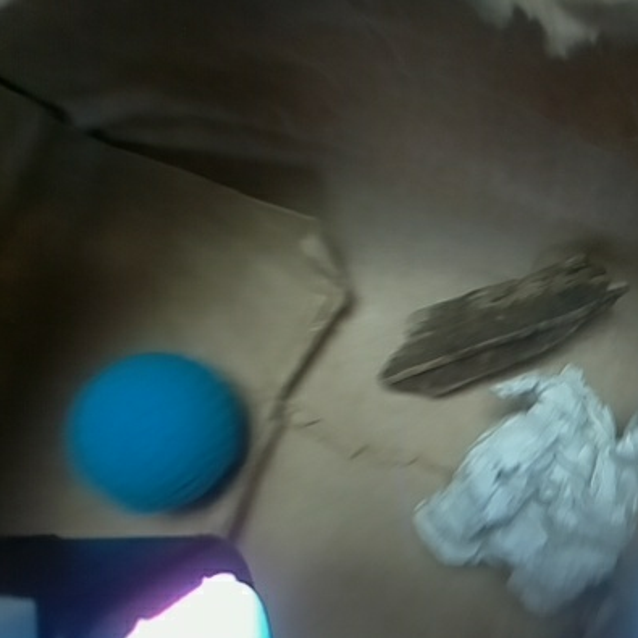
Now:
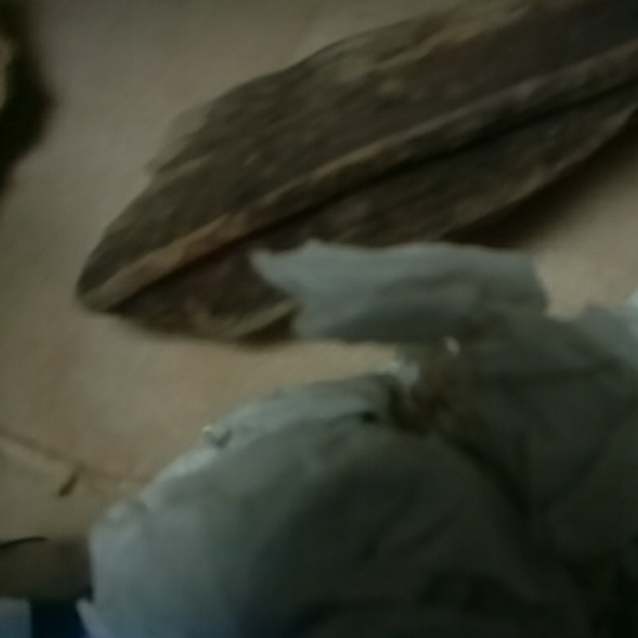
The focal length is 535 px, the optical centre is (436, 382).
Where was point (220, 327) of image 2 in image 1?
[431, 391]
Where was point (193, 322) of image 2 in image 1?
[420, 388]
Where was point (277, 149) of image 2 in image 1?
[459, 333]
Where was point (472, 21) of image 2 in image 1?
[526, 292]
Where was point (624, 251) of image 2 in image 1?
[581, 365]
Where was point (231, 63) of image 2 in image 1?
[430, 288]
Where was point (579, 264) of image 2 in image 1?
[563, 369]
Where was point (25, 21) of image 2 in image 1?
[341, 260]
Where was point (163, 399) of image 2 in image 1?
[401, 417]
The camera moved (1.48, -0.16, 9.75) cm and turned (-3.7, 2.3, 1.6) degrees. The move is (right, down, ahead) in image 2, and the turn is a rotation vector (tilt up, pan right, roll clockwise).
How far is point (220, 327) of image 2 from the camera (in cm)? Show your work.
Same point in image 1: (431, 391)
Lens distortion: small
Without the rotation = (431, 391) rotated by (3.7, -2.3, -1.6) degrees = (409, 357)
Parallax in x = 409 − 220 = 189 px
Pixels from centre = 409 − 436 = -27 px
Depth = (focal length × move right − pixels from centre × move ahead) / parallax = (535 × 1.48 − (-27) × 9.75) / 189 = (791.8 − (-263.25)) / 189 = 1055.05 / 189 = 5.6 cm
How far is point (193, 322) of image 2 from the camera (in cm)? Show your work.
Same point in image 1: (420, 388)
Lens distortion: small
Without the rotation = (420, 388) rotated by (3.7, -2.3, -1.6) degrees = (398, 354)
Parallax in x = 398 − 193 = 205 px
Pixels from centre = 398 − 436 = -38 px
Depth = (focal length × move right − pixels from centre × move ahead) / parallax = (535 × 1.48 − (-38) × 9.75) / 205 = (791.8 − (-370.5)) / 205 = 1162.3 / 205 = 5.7 cm
